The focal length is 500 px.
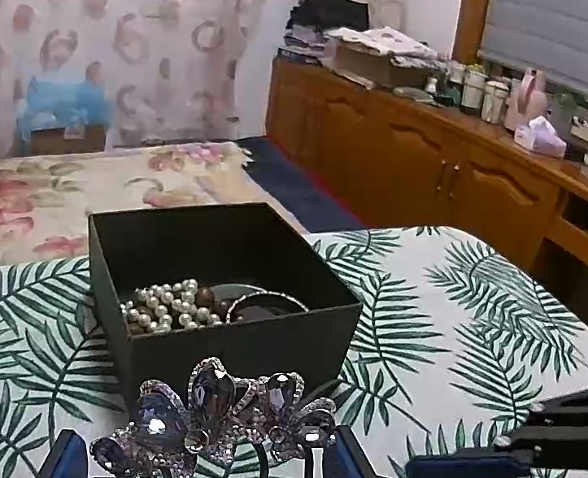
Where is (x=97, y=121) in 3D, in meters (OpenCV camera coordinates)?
(-0.771, -0.495, 1.877)

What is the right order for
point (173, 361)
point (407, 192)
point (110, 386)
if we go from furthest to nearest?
point (407, 192) > point (110, 386) > point (173, 361)

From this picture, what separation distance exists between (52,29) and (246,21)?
0.849 meters

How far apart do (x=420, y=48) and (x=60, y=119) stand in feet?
4.690

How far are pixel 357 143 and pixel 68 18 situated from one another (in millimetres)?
1257

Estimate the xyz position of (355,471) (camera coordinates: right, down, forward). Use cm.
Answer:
(1.4, 4.7, 9.5)

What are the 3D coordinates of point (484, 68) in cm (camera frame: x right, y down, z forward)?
(81.9, -73.1, 193.3)

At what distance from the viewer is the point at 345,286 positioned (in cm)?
28.0

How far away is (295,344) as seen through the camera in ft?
0.842

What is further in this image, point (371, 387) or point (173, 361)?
point (371, 387)

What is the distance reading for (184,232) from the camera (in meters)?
0.334

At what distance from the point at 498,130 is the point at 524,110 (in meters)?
0.119

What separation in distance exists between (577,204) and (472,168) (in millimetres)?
357

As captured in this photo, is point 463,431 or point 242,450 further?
point 463,431

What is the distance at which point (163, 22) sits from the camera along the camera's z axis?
6.408 feet

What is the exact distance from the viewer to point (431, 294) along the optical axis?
1.330 feet

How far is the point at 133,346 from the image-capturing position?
0.679ft

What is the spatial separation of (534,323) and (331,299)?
22.9cm

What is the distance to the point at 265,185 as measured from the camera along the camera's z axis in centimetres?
134.2

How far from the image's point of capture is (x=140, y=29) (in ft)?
6.311

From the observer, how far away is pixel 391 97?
174.8cm

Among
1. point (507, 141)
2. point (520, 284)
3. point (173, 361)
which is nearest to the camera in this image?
point (173, 361)

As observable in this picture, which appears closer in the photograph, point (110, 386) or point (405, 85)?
point (110, 386)
